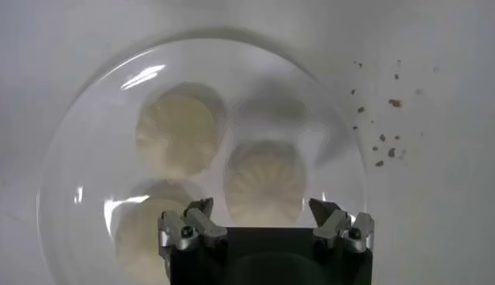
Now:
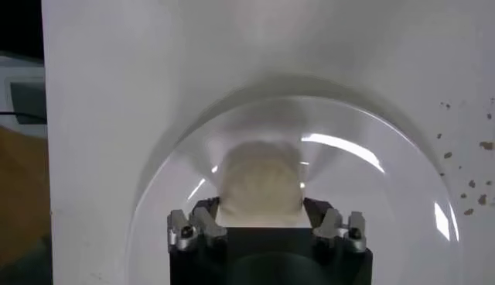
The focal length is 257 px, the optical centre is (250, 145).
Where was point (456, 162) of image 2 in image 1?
[369, 116]
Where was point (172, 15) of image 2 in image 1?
out of view
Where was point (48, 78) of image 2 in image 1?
out of view
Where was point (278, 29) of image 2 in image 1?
out of view
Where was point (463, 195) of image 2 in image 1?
[375, 148]
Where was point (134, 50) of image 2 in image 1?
out of view
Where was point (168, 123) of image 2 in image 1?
[95, 66]
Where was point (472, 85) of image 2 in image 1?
[382, 47]
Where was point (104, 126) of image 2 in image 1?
[30, 65]
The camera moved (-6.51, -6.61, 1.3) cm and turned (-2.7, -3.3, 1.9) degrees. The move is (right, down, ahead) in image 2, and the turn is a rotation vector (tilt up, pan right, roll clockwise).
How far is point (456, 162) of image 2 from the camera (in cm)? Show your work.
In image 1: (369, 116)
Lens distortion: small
Without the rotation = (369, 116) rotated by (2.7, 3.3, -1.9) degrees = (387, 98)
Parallax in x = 387 − 456 = -69 px
Pixels from centre = 387 − 250 = 137 px
Depth = (focal length × move right − pixels from centre × move ahead) ÷ parallax = (257 × (-6.51) − 137 × 1.3) ÷ (-69) = (-1673.07 − 178.1) ÷ (-69) = -1851.17 ÷ (-69) = 26.8 cm
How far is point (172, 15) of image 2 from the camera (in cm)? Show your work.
In image 1: out of view, so can't triangulate
Depth ≈ 24.7 cm
